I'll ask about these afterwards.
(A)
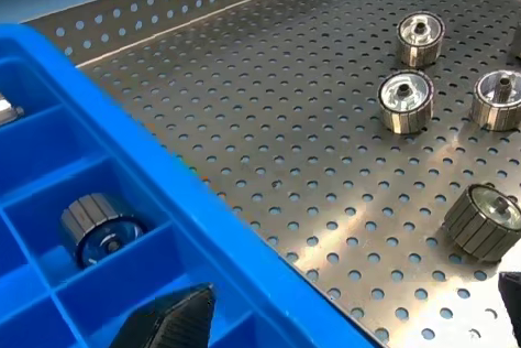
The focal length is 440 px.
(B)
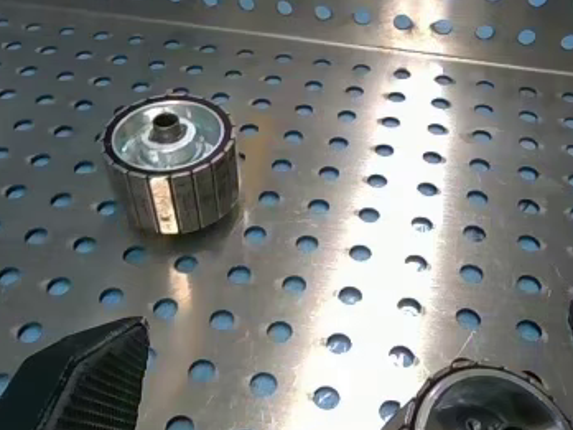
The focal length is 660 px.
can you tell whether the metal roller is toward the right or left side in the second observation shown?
Left
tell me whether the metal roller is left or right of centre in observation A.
Right
